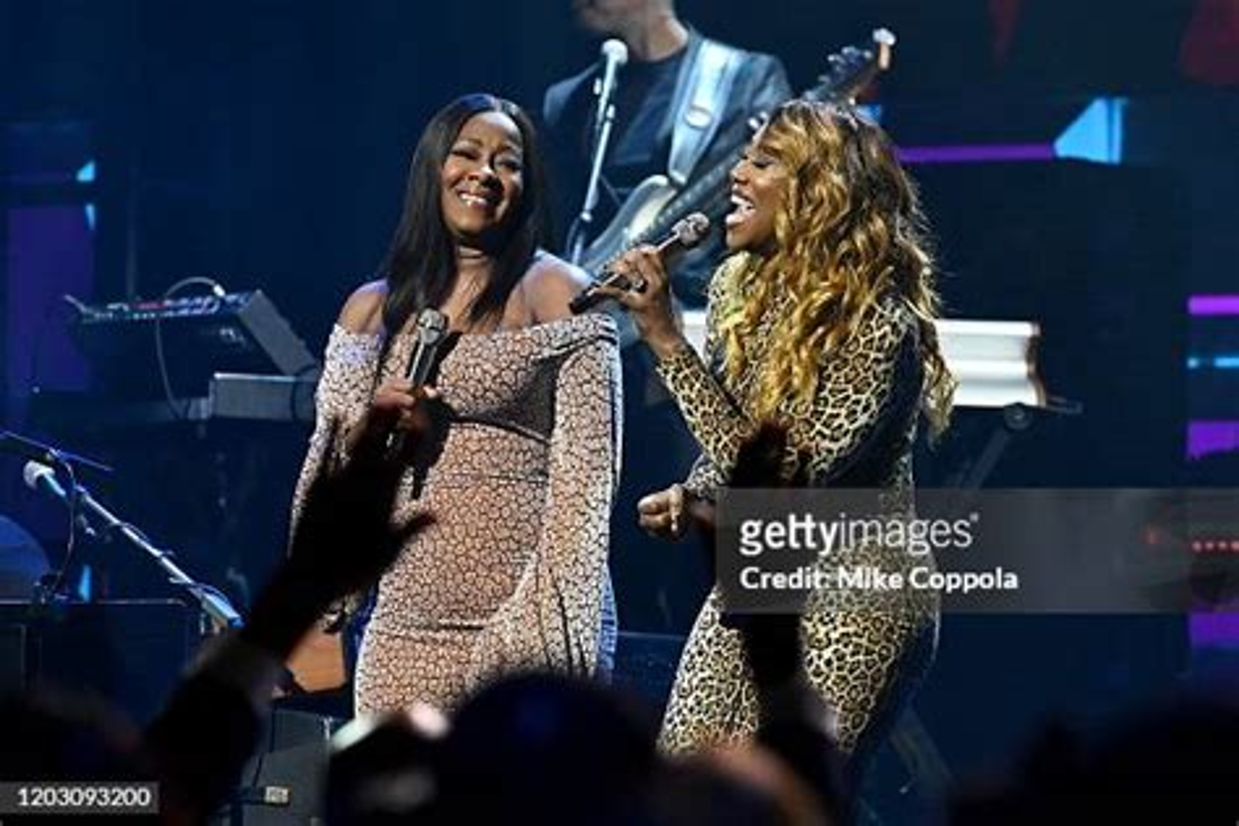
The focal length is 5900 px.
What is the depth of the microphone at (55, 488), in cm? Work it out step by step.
Edges: (22, 468), (96, 534)
Physical size parallel to the image plane ≈ 24.4 cm
Size in pixels = sqrt((96 - 22)^2 + (534 - 468)^2) = 99 px
Distance = focal length * physical size / size in pixels = 5900 * 24.4 / 99 = 1454.1 cm
